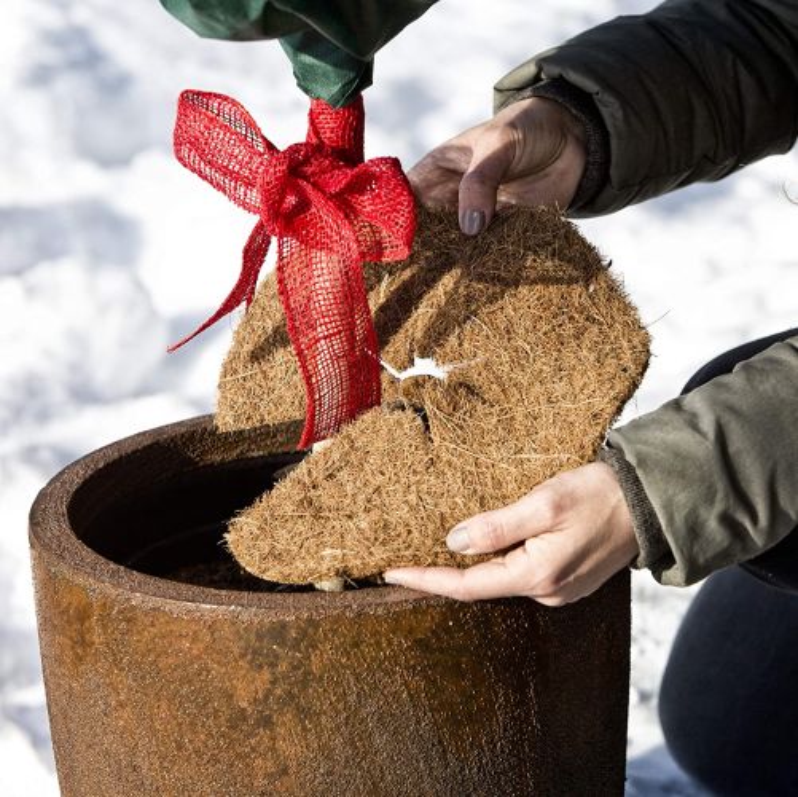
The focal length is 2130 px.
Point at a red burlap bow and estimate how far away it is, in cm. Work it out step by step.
Position in the image: (308, 235)
Edge pixels: (222, 94), (365, 407)
Apparent size = sqrt((365 - 222)^2 + (407 - 94)^2) = 344 px
Real size ≈ 24.0 cm
Distance from the camera = focal length * real size / apparent size = 2130 * 24.0 / 344 = 148.6 cm
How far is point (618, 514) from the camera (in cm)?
142.8
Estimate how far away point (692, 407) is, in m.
1.499
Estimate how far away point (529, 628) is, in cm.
144.5
